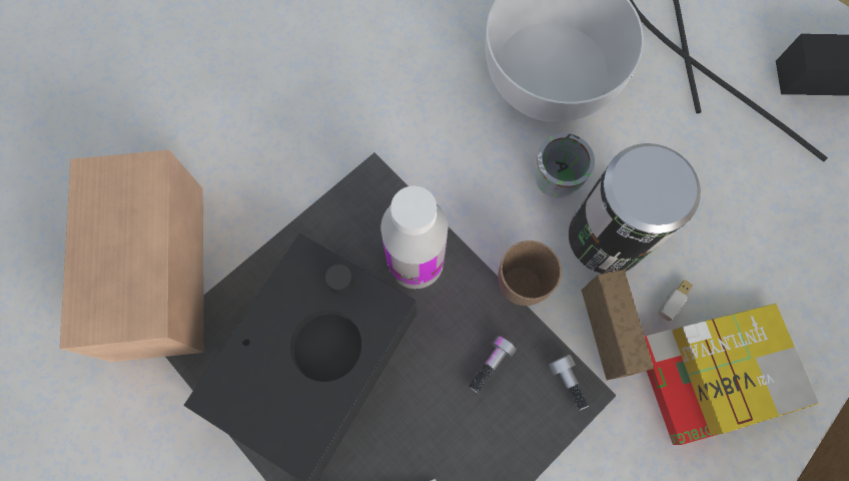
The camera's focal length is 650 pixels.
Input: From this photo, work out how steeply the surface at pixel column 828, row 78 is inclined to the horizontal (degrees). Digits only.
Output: 90
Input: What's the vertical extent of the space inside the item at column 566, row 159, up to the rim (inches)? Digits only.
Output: 1.5
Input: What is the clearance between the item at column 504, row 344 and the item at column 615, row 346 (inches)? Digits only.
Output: 2.6
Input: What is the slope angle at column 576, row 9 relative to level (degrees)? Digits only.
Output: 70
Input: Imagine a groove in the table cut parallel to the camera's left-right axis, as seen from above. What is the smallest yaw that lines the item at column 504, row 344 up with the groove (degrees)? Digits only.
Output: 53
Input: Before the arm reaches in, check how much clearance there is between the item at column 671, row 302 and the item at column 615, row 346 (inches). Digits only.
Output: 1.4
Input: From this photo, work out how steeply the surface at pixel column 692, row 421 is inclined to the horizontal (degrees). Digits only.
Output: 0
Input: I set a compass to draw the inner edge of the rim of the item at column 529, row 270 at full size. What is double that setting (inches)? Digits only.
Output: 1.7
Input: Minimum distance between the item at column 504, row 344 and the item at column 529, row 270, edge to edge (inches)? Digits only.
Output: 1.1
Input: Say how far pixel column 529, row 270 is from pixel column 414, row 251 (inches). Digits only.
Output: 5.3
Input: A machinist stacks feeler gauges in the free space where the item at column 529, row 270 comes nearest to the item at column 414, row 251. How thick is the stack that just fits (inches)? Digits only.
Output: 1.7
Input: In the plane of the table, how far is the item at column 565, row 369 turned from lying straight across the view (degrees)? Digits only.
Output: 66
